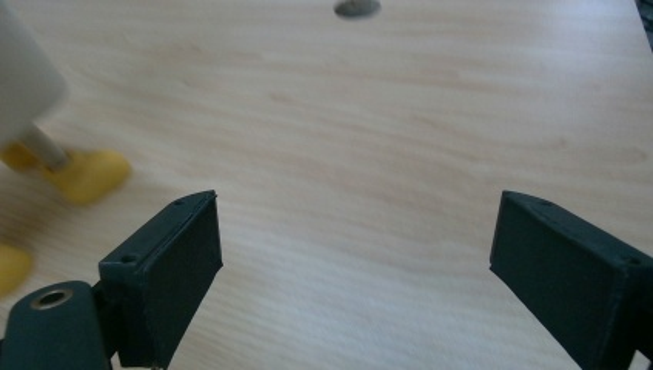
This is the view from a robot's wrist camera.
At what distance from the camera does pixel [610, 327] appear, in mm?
Looks like 61 mm.
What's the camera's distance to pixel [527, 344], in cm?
Maybe 15.0 cm.
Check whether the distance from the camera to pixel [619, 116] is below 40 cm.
yes
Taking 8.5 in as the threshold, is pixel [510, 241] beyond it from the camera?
no
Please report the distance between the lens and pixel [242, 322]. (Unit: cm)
About 16.9 cm.
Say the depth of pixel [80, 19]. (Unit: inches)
Its depth is about 16.3 in.
